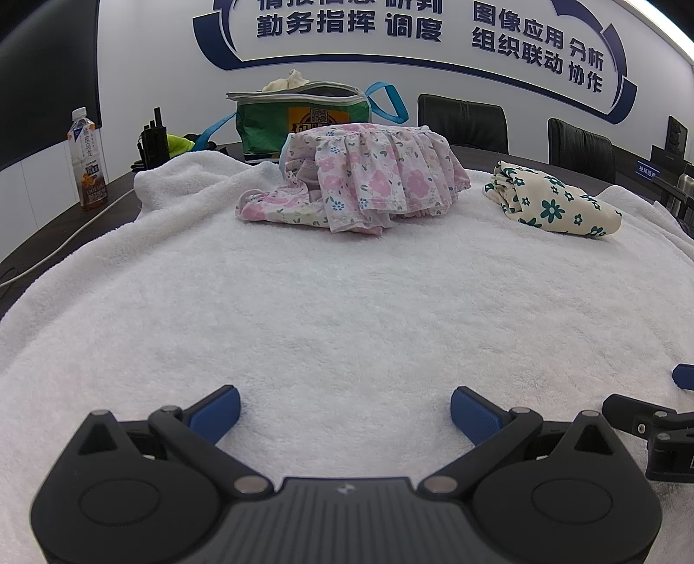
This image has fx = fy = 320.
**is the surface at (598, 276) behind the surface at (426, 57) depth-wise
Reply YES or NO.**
NO

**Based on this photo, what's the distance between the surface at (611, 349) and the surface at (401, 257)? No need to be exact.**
About 19 centimetres

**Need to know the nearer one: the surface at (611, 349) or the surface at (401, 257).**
The surface at (611, 349)

